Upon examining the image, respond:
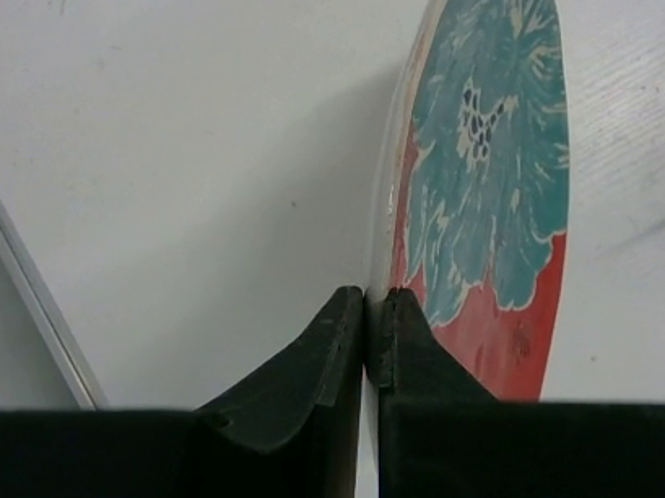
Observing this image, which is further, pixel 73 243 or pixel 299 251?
pixel 73 243

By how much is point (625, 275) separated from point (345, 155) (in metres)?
0.169

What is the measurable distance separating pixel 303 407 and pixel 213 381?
332 millimetres

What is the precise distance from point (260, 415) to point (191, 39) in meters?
0.340

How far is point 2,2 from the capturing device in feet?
1.324

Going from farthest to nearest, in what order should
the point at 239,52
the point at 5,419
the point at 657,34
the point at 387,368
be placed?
the point at 239,52, the point at 657,34, the point at 387,368, the point at 5,419

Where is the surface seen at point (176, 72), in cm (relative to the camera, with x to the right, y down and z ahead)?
(-9.1, -10.4, 38.2)

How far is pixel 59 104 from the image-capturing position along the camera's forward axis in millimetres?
403

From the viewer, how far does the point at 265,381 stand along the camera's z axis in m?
0.092

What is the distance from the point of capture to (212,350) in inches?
15.69

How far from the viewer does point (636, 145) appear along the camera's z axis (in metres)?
0.324

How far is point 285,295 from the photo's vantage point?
1.255ft

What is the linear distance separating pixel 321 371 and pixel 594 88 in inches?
11.41

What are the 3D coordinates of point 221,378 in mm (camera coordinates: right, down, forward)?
(-67, 79, 400)

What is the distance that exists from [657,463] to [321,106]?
0.345 m

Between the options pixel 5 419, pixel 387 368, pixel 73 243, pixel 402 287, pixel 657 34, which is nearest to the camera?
pixel 5 419

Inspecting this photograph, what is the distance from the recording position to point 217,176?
0.383 meters

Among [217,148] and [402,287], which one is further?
[217,148]

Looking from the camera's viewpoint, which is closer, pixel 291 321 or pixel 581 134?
pixel 581 134

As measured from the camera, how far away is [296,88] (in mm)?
365

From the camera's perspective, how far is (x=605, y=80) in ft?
1.063

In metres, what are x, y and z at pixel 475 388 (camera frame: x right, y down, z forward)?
(0.020, 0.019, 0.088)

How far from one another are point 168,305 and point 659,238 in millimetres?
289
